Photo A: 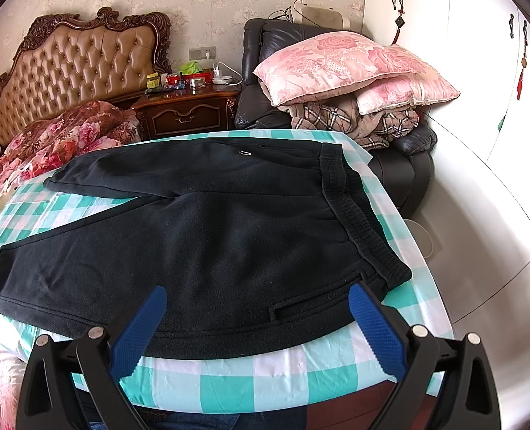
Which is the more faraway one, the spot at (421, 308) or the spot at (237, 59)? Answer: spot at (237, 59)
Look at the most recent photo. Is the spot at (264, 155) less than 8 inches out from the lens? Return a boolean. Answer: False
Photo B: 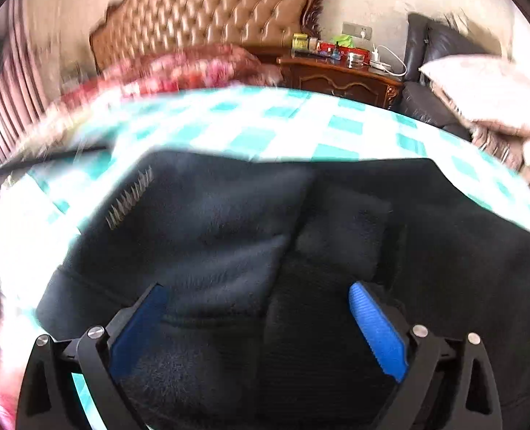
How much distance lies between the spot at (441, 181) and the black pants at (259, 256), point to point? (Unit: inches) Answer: 8.1
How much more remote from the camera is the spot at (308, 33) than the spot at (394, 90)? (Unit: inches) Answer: 7.6
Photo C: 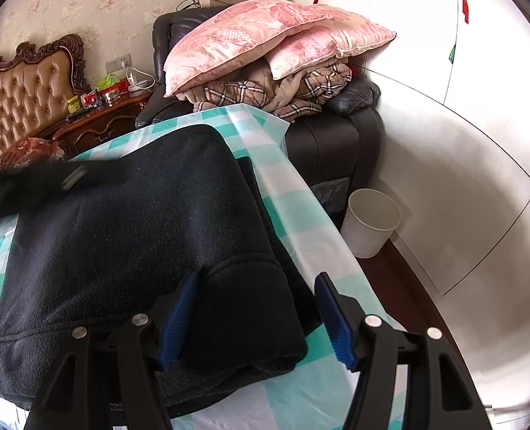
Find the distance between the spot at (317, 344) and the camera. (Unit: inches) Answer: 6.3
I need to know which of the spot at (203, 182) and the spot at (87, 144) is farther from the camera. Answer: spot at (87, 144)
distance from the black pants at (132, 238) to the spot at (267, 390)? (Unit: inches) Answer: 6.3
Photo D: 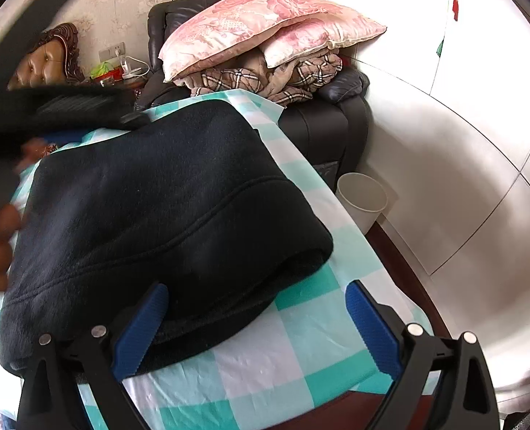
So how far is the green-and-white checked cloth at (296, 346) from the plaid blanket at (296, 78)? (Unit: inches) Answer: 36.4
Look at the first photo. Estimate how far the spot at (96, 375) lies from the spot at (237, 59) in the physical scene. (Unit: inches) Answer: 63.9
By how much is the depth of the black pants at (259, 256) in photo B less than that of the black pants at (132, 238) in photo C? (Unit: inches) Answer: 0.8
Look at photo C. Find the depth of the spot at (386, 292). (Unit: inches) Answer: 32.7
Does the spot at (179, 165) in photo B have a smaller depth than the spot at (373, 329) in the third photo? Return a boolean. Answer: False
